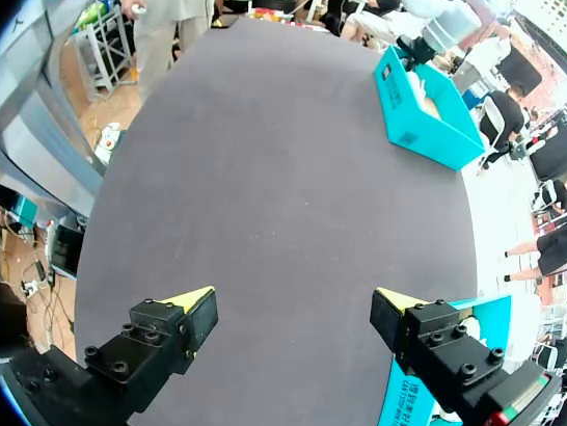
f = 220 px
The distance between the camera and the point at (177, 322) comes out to 7.3 cm.
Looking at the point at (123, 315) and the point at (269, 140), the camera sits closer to the point at (123, 315).
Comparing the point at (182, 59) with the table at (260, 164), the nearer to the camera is the table at (260, 164).
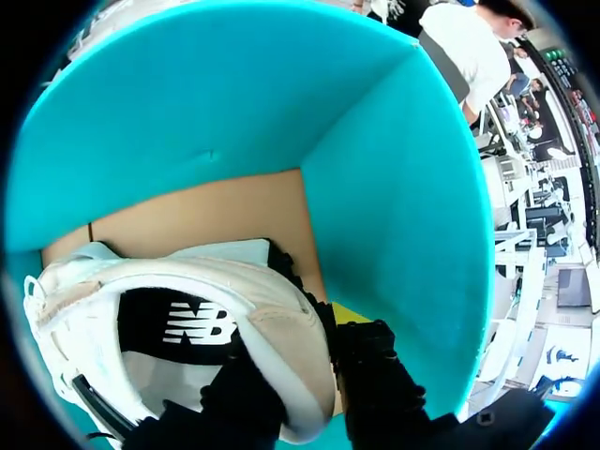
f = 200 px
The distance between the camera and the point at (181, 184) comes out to 11.6 cm.
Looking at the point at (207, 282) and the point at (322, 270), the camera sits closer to the point at (207, 282).
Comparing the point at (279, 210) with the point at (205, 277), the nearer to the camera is the point at (205, 277).
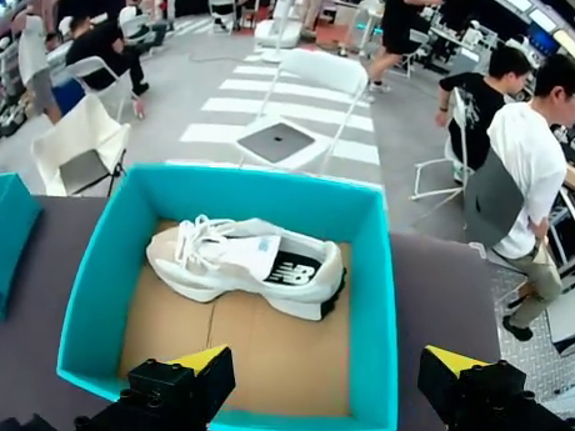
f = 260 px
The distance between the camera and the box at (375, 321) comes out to 27.1 cm.
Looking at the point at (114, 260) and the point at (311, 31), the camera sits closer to the point at (114, 260).
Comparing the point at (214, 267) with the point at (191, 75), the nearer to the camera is the point at (214, 267).
